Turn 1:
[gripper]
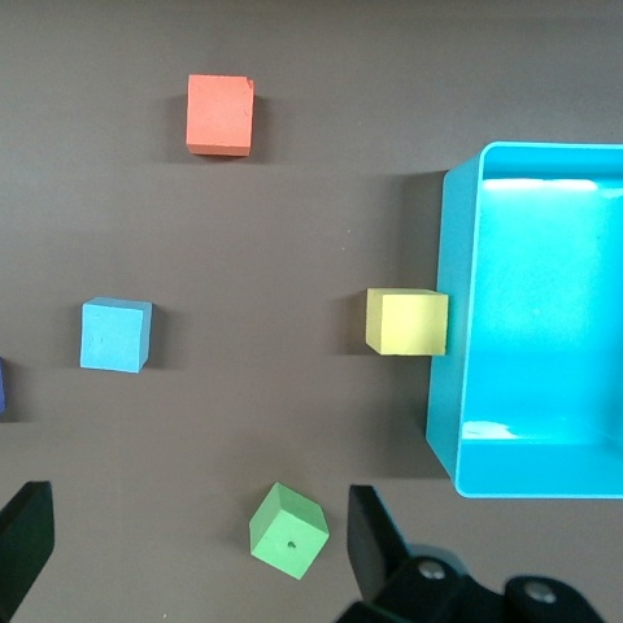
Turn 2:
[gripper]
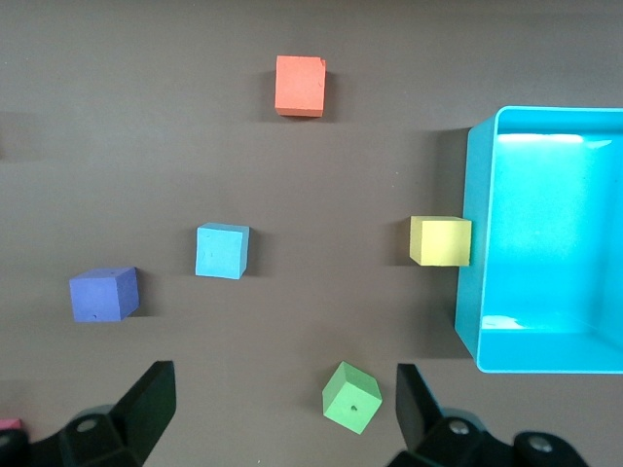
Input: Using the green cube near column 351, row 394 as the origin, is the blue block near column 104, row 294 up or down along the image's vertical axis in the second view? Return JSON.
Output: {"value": "up"}
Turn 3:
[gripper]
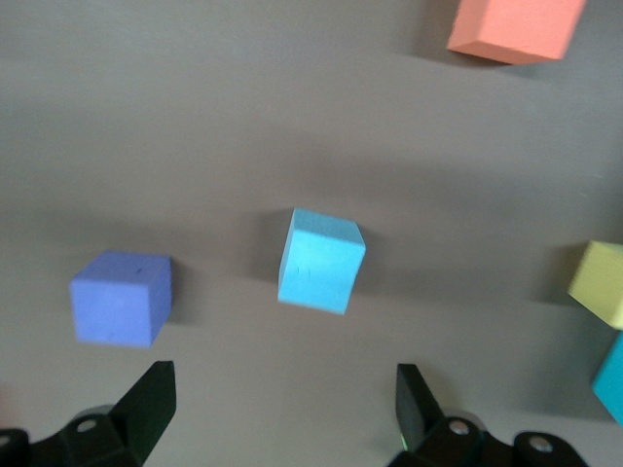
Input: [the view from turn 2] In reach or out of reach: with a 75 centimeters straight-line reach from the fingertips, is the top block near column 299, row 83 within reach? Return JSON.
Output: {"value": true}
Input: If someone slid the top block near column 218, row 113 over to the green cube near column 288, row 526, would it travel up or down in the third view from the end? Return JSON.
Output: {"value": "down"}
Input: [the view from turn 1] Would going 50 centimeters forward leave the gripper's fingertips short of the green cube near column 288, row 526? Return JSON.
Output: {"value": false}
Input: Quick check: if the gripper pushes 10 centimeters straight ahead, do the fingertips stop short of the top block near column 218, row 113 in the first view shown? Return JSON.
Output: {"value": true}
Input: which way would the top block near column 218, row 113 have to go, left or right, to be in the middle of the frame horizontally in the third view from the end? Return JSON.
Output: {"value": "right"}
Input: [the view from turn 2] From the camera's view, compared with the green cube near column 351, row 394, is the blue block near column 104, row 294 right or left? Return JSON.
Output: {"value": "left"}
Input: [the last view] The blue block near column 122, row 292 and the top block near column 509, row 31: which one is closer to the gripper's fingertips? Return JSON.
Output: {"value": "blue block"}
